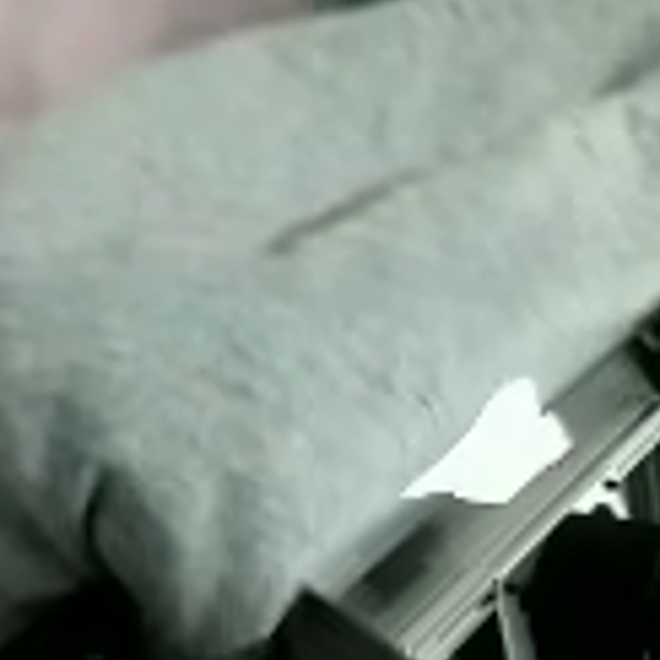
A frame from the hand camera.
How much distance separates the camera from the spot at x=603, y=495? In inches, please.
roughly 33.0 in
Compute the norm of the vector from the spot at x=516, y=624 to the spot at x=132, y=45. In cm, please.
roughly 41.2 cm
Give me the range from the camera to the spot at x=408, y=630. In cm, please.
roughly 70.5 cm
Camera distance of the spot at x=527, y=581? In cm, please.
roughly 77.0 cm
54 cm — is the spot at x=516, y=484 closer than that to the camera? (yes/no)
no
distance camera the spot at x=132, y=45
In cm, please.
roughly 53.8 cm
